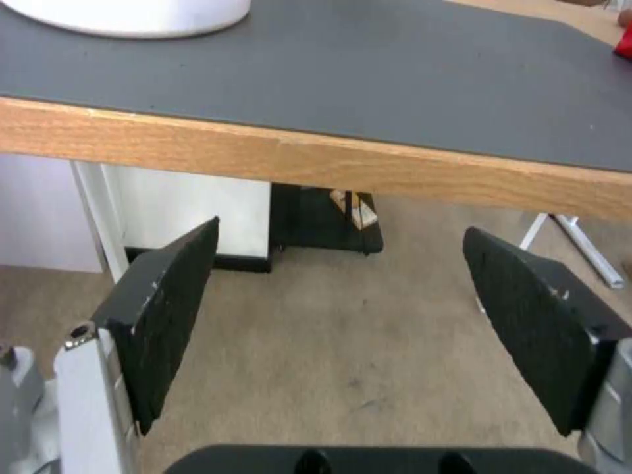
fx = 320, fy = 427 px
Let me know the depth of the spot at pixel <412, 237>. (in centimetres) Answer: The spot at pixel <412, 237> sits 134.5 centimetres from the camera.
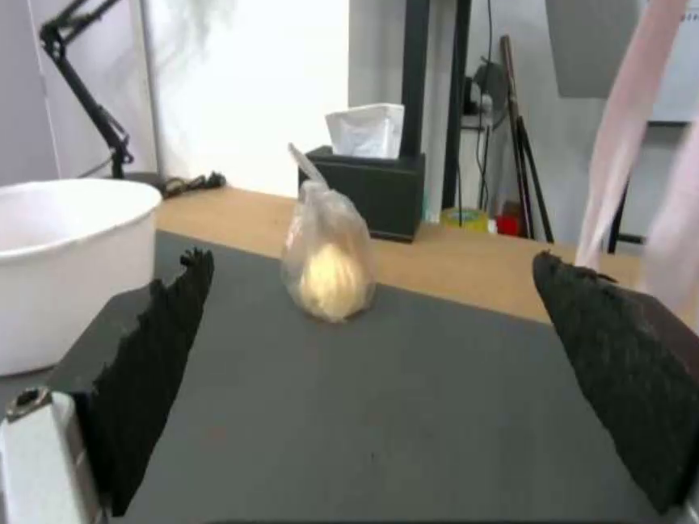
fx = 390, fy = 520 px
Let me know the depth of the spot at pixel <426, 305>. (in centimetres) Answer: The spot at pixel <426, 305> sits 47.4 centimetres from the camera.
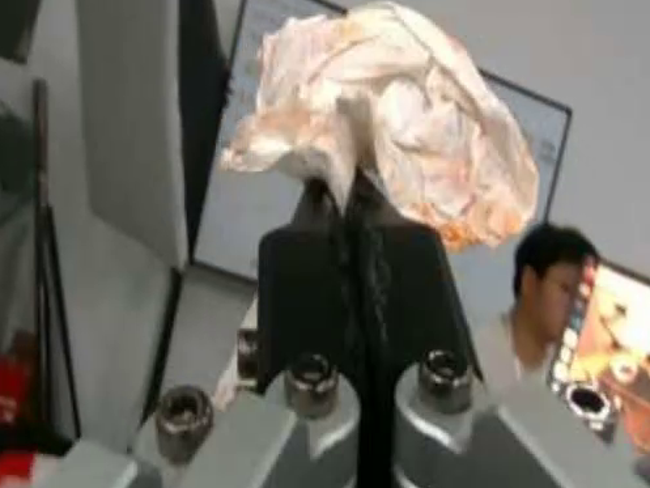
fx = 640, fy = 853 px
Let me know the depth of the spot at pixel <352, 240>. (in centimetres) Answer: The spot at pixel <352, 240> sits 12.6 centimetres from the camera.
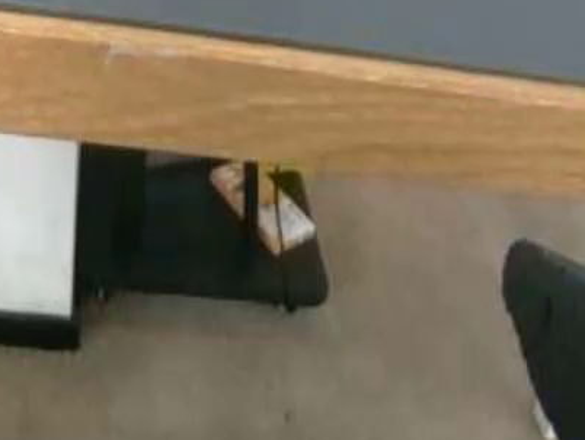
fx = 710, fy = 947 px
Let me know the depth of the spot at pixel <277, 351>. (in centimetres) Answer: The spot at pixel <277, 351> sits 118.4 centimetres from the camera.
